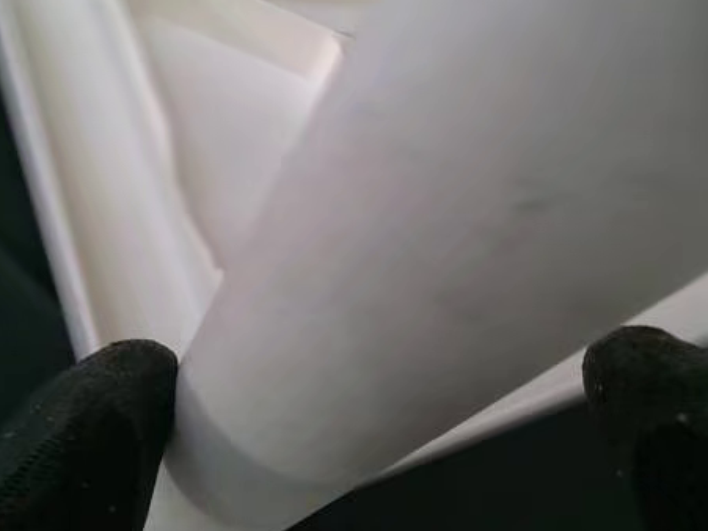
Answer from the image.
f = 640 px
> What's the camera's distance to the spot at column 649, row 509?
8.0 cm
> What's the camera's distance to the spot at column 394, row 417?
7.4 cm
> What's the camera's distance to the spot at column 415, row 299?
6.2 cm
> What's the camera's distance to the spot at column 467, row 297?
6.2 cm
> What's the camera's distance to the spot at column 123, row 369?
7.9 cm
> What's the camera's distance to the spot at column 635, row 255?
6.8 cm
